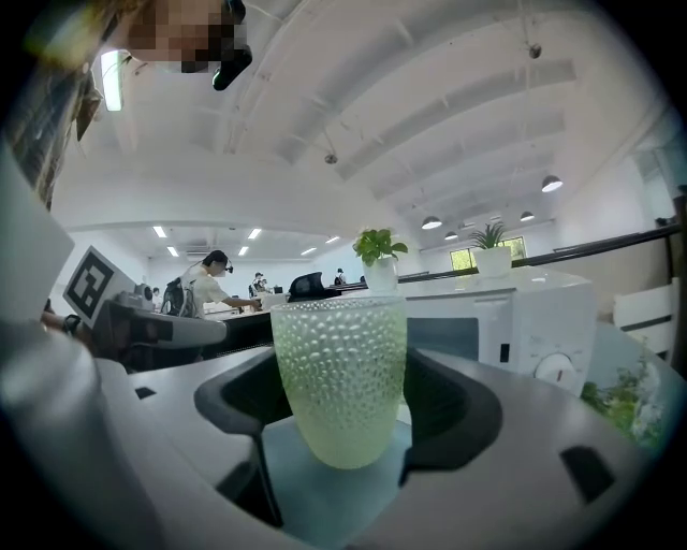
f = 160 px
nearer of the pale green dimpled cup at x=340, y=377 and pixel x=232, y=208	pale green dimpled cup at x=340, y=377
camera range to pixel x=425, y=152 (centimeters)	286
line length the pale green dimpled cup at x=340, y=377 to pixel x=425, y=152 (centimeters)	426
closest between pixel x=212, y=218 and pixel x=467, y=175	pixel x=212, y=218
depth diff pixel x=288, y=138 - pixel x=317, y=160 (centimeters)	-71
